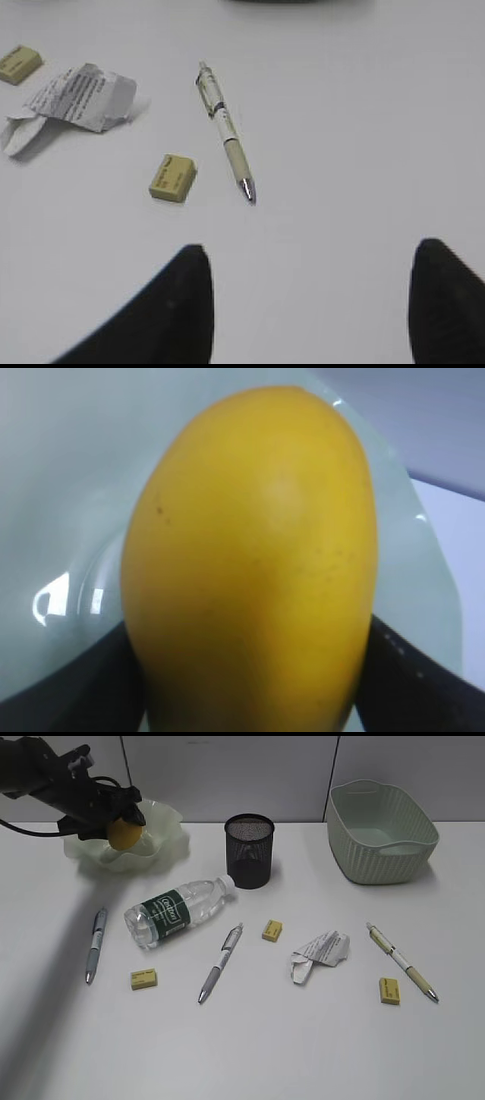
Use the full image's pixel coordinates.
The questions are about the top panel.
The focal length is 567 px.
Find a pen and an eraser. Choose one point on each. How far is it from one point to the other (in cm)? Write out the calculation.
Pen: at (226, 129), depth ≈ 43.2 cm
Eraser: at (173, 175), depth ≈ 40.0 cm
Offset across the image ≈ 4.7 cm
Depth offset = 43.2 − 40.0 = 3.2 cm
Straight-line distance = √(offset across the image² + depth offset²) = √(4.7² + 3.2²) = 5.7 cm
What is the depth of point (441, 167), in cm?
43.0
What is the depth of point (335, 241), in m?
0.386
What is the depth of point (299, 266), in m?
0.373
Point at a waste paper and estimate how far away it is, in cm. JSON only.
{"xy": [70, 100], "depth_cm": 41.8}
